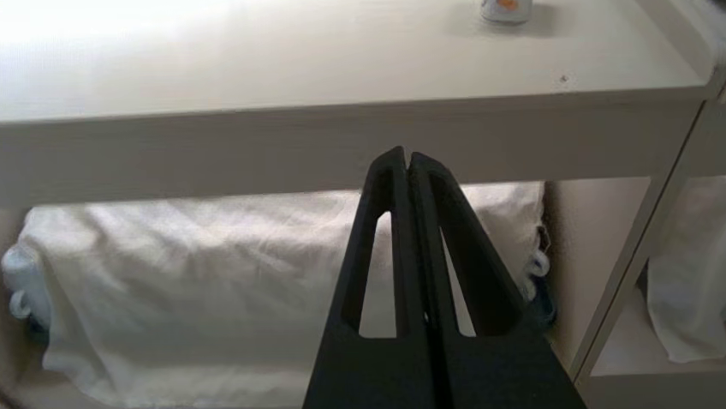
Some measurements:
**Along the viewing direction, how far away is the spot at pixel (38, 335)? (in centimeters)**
It's 84.5 centimeters away.

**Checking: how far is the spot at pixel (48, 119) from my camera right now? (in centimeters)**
Estimated at 43.9 centimeters.

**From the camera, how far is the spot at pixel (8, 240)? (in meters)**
I'd say 0.807 meters.

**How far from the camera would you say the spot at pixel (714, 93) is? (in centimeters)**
Around 43.5 centimeters.

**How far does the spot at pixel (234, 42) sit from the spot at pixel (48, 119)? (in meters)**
Best guess: 0.172 meters.

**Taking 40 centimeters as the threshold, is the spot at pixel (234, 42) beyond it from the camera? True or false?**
true

